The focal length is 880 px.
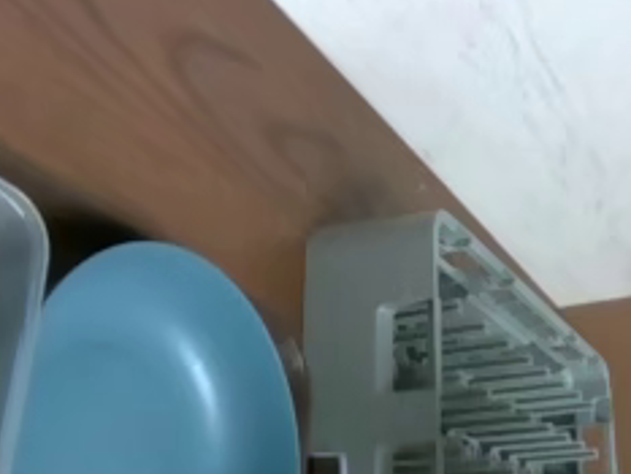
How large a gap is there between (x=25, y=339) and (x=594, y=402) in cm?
79.6

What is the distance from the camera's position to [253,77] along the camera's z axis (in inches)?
24.89

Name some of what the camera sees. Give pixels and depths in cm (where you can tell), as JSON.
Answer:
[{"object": "plate", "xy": [150, 456], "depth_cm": 46.0}, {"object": "rack", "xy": [459, 469]}]

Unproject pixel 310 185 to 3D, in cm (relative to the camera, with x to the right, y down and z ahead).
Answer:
(-0.2, -3.7, 67.2)

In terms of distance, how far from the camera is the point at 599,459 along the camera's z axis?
939 mm

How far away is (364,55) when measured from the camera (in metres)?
0.737

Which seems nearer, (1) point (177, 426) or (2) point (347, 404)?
(1) point (177, 426)

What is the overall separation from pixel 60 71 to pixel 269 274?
194mm

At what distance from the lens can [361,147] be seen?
0.758 m

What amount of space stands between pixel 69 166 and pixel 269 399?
16.2 cm

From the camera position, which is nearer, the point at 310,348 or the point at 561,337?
the point at 310,348

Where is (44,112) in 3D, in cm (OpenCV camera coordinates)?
(-13.2, -6.0, 45.7)

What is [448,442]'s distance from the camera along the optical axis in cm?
57.3

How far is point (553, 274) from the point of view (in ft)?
3.603

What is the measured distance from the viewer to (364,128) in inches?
30.32

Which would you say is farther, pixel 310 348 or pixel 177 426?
pixel 310 348

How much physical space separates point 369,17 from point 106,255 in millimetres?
369

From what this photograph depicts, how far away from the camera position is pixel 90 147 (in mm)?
480
